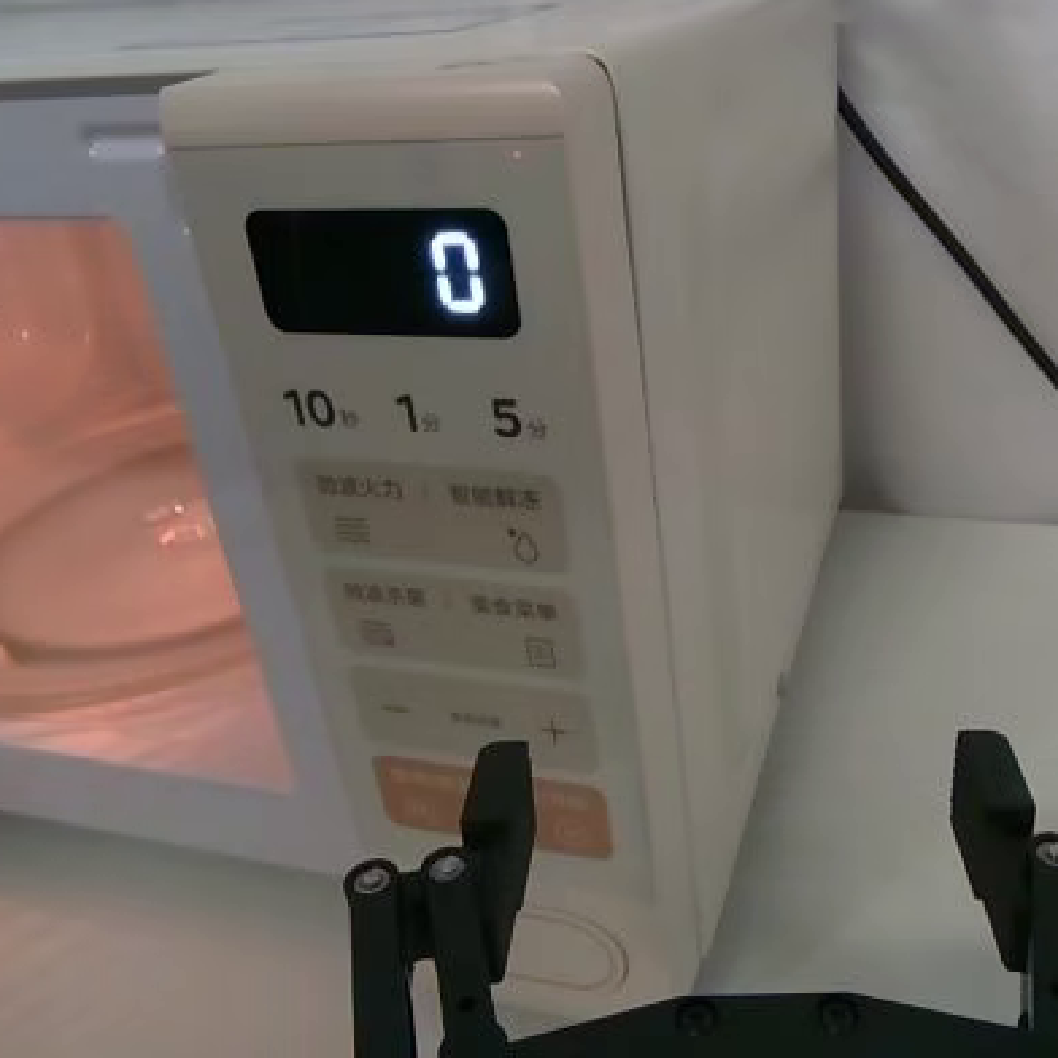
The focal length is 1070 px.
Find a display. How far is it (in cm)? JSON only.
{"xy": [427, 273], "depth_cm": 18.8}
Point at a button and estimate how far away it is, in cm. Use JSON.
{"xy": [408, 708], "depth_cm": 23.7}
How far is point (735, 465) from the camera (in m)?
0.28
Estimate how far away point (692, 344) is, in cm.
23.6
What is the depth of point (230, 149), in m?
0.19
